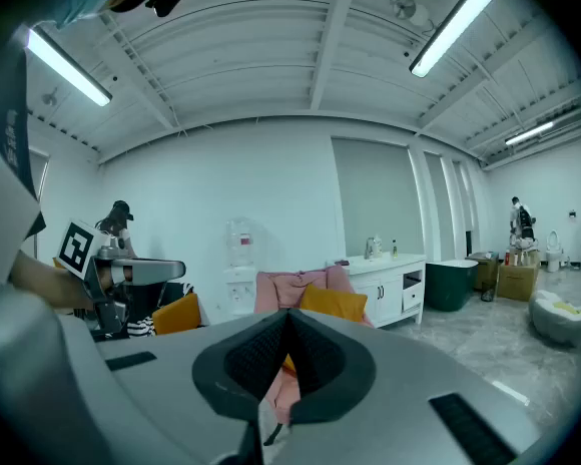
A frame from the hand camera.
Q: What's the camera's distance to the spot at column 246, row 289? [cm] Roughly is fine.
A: about 130 centimeters
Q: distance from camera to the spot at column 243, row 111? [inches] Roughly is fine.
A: about 63 inches
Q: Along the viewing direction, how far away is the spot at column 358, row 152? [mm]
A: about 2024 millimeters
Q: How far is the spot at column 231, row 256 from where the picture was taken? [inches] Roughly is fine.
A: about 54 inches
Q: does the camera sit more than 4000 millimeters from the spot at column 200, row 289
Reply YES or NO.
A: NO
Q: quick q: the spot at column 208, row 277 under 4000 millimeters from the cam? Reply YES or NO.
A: YES
